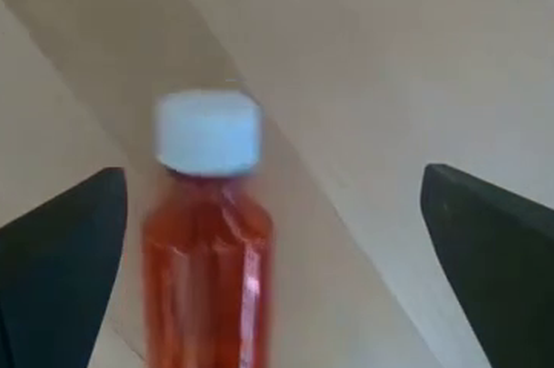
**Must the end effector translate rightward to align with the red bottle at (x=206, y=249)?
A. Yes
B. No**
B

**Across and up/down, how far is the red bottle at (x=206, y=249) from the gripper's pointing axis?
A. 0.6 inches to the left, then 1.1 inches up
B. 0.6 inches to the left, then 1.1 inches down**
B

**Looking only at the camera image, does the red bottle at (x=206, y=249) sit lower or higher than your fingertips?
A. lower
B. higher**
A

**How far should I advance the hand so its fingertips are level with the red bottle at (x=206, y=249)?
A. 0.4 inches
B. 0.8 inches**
B

